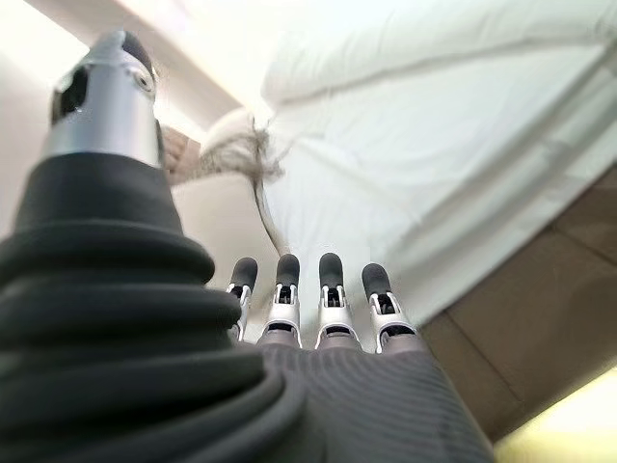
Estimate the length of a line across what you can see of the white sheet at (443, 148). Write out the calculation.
Physical span ≈ 42.7 cm
Opposite edges: (422, 72), (479, 280)
Span in pixels = √((479 − 422)² + (280 − 72)²) = 216 px
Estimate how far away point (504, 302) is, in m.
0.478
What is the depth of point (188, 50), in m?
2.689
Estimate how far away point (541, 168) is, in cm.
46.6
